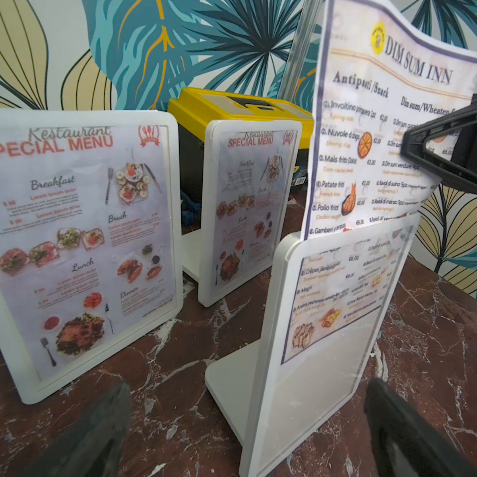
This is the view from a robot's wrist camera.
Would you need to slide right to line up with the narrow white rack located at column 313, row 372? yes
In the direction the gripper is pointing, how far off is the narrow white rack located at column 313, row 372? In inches, please. Round it. Digits only. 4
